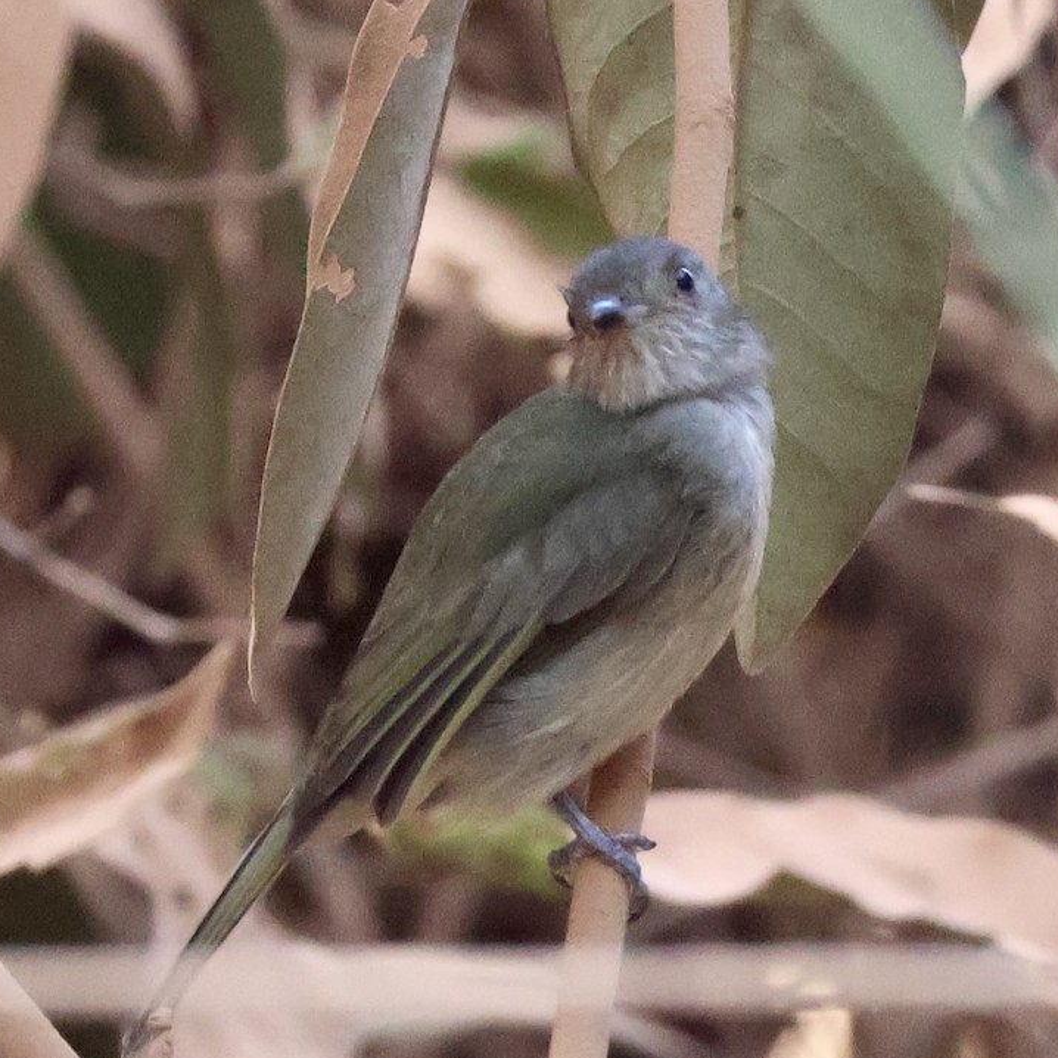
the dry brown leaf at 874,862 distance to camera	42.1 cm
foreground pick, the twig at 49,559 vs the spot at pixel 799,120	the spot at pixel 799,120
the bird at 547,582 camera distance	41.9 cm
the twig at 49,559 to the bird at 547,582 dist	14.7 cm
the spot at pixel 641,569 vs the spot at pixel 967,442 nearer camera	the spot at pixel 641,569
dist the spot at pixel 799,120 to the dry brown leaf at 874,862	10.3 cm
